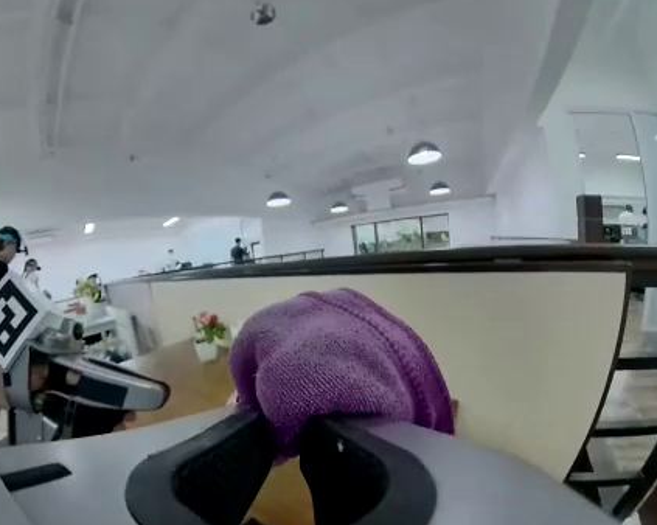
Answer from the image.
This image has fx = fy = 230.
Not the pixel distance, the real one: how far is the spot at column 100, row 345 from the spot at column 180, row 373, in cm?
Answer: About 114.8 cm.
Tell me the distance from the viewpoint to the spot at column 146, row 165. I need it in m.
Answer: About 3.417 m.
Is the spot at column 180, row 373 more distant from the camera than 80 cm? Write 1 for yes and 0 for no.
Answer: 0
